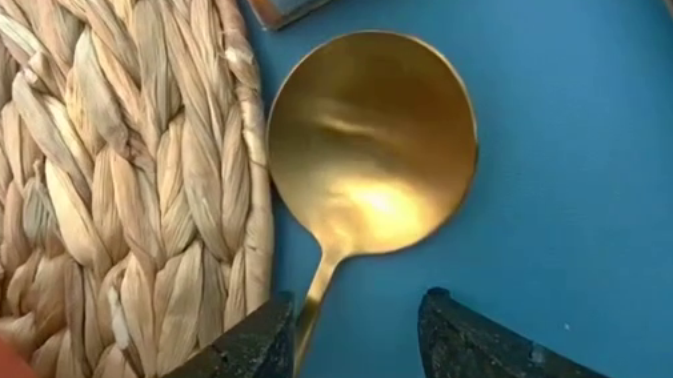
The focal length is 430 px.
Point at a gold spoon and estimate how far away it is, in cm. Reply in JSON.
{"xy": [373, 123], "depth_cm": 10.5}
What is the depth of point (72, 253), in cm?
11.9
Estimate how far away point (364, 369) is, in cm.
11.0
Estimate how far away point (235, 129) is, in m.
0.111
